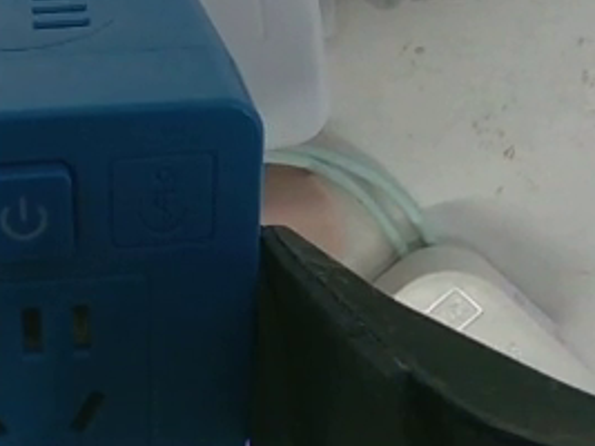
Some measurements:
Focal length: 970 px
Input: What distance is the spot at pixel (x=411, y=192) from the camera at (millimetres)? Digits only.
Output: 255
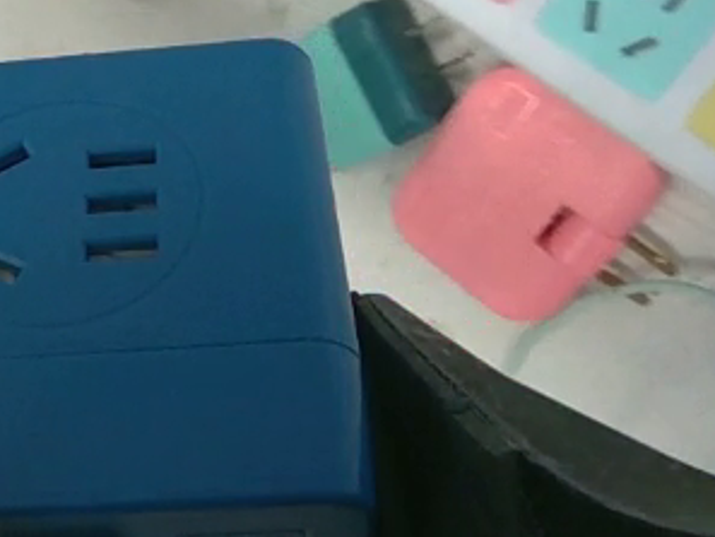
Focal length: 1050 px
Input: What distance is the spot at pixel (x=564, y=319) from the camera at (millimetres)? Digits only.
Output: 332
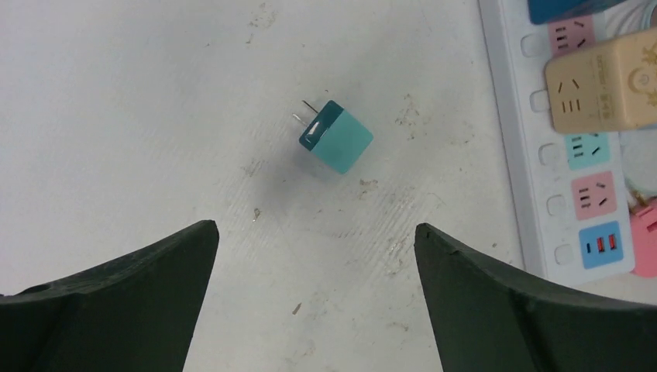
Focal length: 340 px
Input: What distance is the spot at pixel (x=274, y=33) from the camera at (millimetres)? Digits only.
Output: 268
